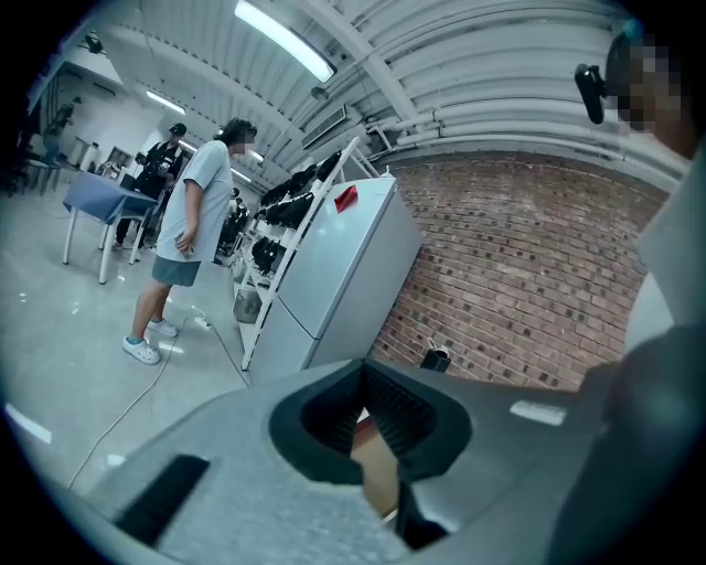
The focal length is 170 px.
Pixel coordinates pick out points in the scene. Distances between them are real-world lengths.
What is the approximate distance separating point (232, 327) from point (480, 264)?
85.77 inches

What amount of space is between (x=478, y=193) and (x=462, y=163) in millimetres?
415

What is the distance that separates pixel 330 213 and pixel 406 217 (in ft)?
1.470

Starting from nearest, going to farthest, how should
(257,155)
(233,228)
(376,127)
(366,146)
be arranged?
(376,127)
(366,146)
(257,155)
(233,228)

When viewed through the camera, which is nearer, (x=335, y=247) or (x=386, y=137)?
(x=335, y=247)

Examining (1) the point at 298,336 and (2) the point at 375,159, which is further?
(2) the point at 375,159

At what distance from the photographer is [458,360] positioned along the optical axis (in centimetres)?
80.4

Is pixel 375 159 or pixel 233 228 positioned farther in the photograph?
pixel 233 228

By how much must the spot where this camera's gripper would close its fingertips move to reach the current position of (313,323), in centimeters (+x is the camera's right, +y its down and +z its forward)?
(-21.1, 16.0, 62.7)

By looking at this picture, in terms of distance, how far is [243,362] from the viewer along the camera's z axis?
3.404 ft

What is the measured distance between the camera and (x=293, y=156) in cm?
312.2

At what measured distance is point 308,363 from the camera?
2.436 feet

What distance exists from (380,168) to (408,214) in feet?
4.864

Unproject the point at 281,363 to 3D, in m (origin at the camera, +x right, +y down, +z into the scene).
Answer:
(-0.415, 0.470, 0.804)

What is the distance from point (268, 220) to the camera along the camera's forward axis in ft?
5.589

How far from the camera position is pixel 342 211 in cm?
88.2

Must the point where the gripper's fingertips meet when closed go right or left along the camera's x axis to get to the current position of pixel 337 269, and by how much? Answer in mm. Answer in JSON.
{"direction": "left", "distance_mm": 104}

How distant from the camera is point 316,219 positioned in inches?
41.25

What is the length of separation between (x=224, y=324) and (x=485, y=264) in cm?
224.0

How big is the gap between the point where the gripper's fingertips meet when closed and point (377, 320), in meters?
0.976

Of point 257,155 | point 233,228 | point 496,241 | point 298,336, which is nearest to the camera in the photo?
point 298,336

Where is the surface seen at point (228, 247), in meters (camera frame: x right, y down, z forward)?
(-3.548, -0.823, 3.884)

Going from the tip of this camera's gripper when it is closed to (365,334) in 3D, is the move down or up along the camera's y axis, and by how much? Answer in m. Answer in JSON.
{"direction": "down", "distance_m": 0.306}

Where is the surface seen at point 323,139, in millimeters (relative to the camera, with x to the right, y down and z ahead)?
(-499, -2016, 1997)

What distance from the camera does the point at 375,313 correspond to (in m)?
1.006

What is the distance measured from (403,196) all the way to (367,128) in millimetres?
1024

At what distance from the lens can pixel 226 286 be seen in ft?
7.229
